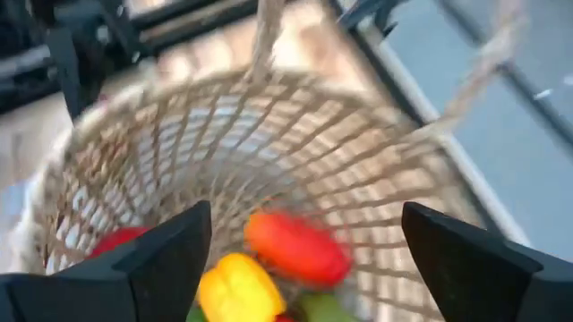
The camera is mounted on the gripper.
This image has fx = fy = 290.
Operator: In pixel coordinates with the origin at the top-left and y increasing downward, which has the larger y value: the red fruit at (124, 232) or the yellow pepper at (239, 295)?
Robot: The yellow pepper
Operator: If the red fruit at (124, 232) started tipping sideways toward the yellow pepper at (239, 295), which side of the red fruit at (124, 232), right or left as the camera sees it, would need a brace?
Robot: Right
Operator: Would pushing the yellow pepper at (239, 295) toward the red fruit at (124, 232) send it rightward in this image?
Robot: No
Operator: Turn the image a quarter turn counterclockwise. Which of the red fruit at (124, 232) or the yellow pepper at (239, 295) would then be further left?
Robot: The red fruit
